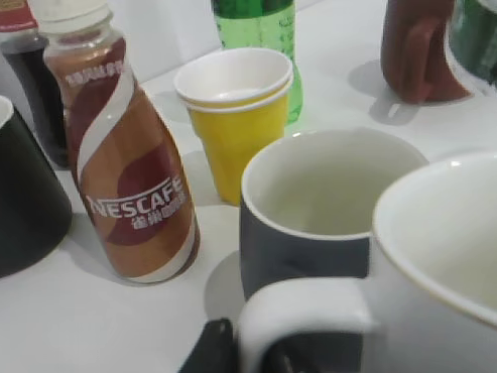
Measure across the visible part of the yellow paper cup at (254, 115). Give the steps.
True size ≈ 5.8 cm
Edge pixels: (199, 139), (288, 102)
Size in the image = sqrt((288 - 199)^2 + (139 - 102)^2) = 96 px
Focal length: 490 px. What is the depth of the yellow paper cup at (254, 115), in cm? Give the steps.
Depth = focal length * true size / size in the image = 490 * 5.8 / 96 = 29.6 cm
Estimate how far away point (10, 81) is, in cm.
43.6
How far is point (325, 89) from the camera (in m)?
0.44
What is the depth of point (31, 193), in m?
0.30
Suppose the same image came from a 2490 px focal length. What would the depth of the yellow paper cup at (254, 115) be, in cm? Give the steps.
Depth = focal length * true size / size in the image = 2490 * 5.8 / 96 = 150.4 cm
